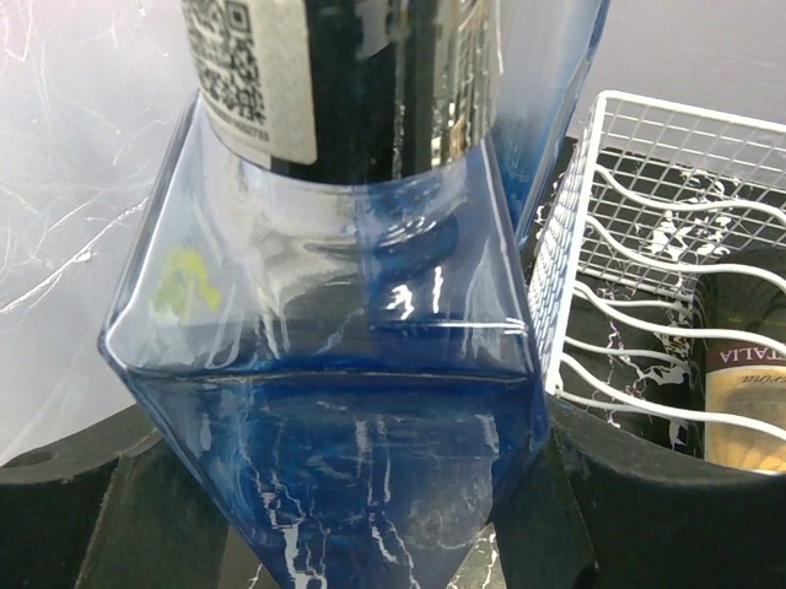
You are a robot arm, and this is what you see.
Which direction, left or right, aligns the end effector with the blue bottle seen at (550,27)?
The blue bottle seen at (550,27) lies to the gripper's right.
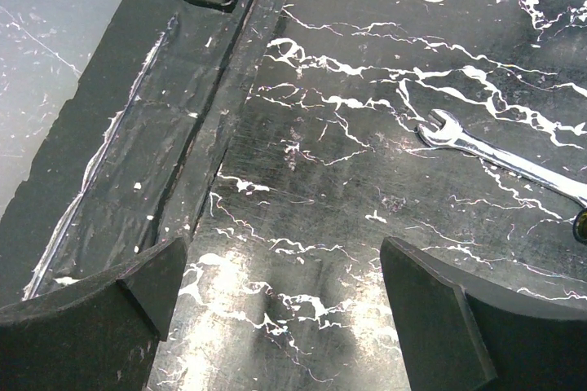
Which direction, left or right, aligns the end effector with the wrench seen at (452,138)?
The wrench seen at (452,138) lies to the gripper's right.
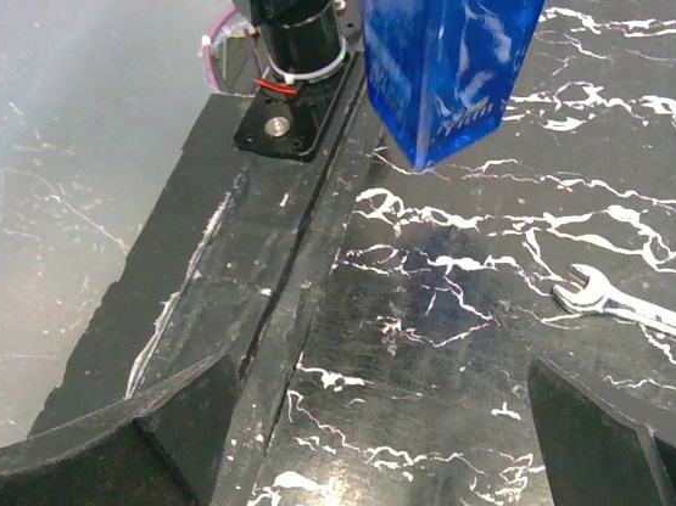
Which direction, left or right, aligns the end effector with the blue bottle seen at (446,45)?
The blue bottle seen at (446,45) lies to the gripper's right.
